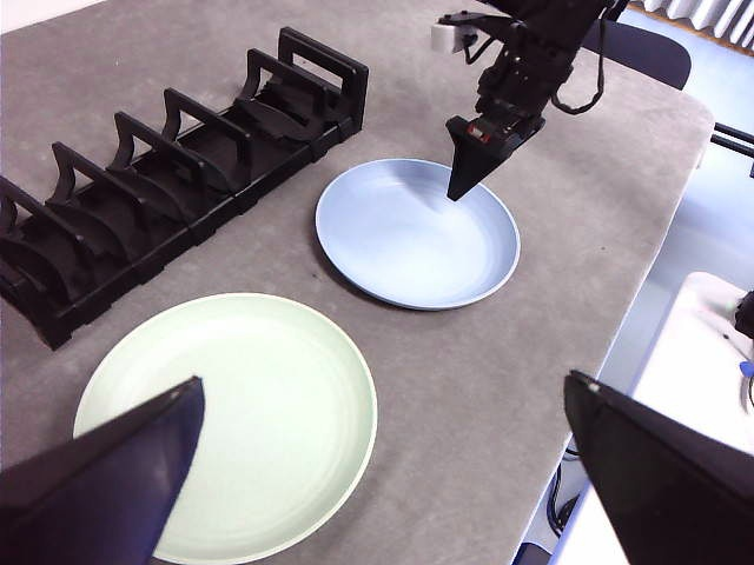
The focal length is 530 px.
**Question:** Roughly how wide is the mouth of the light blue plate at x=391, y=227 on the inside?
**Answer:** 19 centimeters

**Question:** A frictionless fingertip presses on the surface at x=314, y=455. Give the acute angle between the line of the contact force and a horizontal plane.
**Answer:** 81°

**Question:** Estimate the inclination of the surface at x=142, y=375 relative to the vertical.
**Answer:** 59°

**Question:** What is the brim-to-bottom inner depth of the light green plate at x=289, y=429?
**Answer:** 2 centimeters

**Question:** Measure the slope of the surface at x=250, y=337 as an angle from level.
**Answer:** 17°

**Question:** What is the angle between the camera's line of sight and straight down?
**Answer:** 40°

